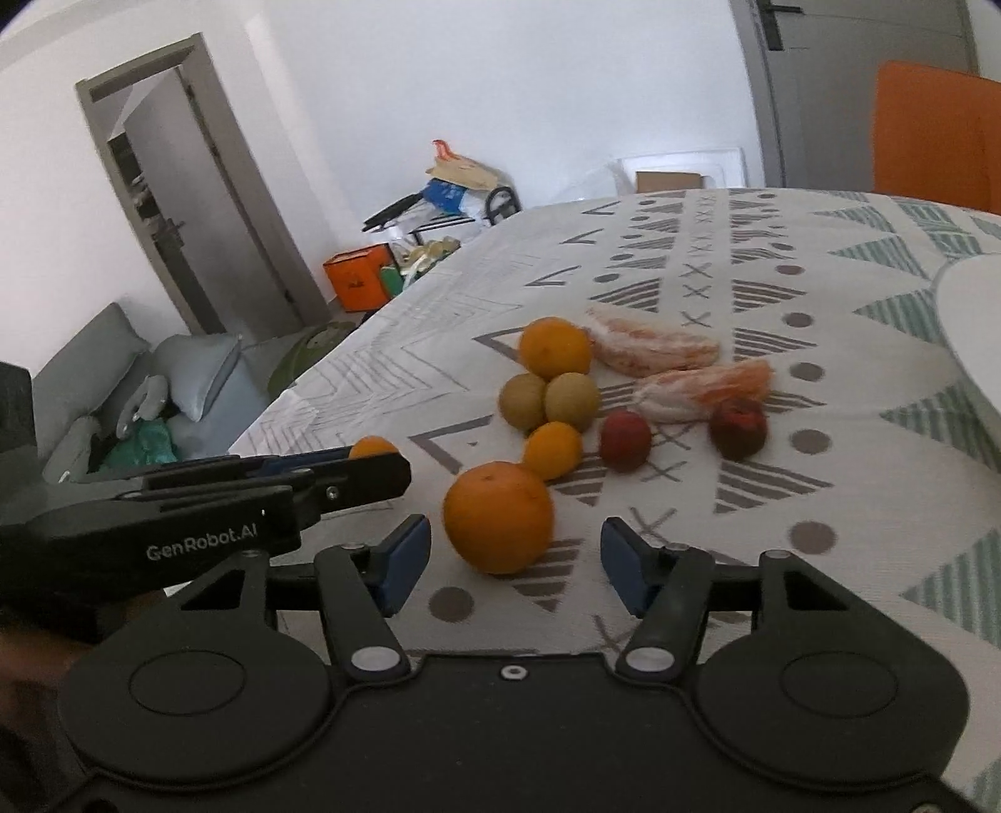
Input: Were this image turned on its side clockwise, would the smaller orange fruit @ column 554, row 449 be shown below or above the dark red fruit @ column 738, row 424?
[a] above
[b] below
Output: [a] above
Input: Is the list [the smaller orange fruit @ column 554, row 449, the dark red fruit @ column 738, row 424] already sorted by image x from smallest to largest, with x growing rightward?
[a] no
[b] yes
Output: [b] yes
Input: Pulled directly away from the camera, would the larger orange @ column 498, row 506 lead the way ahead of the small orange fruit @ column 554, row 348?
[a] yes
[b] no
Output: [b] no
